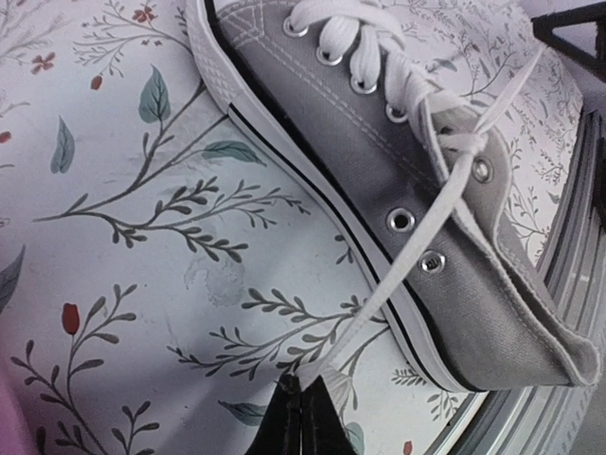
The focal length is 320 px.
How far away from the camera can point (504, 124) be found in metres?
0.217

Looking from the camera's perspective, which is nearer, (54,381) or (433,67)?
(54,381)

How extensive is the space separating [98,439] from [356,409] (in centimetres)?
10.5

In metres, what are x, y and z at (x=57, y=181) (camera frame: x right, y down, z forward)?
(-0.095, -0.016, 0.102)

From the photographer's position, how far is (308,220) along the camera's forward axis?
135 millimetres

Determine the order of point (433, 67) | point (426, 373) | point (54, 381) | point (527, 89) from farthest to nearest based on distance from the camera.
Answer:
point (527, 89) → point (433, 67) → point (426, 373) → point (54, 381)

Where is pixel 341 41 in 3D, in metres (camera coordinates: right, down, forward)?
(0.014, -0.061, 0.096)

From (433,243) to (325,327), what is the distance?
56 mm

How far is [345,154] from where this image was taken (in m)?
0.103

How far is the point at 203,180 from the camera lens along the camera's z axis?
0.123m

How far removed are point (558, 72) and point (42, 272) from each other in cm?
59.7

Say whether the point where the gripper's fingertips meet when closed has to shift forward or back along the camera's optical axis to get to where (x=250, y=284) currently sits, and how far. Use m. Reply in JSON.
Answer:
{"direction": "forward", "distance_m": 0.026}

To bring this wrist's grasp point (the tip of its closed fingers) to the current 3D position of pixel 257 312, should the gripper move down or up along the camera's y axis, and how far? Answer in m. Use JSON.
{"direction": "up", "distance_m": 0.018}

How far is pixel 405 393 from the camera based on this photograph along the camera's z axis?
13.0 cm

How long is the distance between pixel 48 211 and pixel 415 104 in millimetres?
136

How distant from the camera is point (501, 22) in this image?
11.77 inches

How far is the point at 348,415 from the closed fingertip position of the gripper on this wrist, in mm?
43

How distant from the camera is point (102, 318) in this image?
0.320 feet

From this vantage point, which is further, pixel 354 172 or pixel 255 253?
pixel 255 253

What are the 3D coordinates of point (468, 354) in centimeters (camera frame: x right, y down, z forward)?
(6.3, 4.9, 10.2)

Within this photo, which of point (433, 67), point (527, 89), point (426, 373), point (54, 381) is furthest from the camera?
point (527, 89)

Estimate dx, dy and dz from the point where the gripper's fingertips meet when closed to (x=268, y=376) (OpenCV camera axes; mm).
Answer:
(-12, 6, 19)

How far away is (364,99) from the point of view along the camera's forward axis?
0.100 meters

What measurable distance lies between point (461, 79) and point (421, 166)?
171mm

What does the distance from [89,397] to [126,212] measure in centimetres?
7.1

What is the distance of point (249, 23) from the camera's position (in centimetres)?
10.2

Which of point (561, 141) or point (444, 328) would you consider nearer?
point (444, 328)
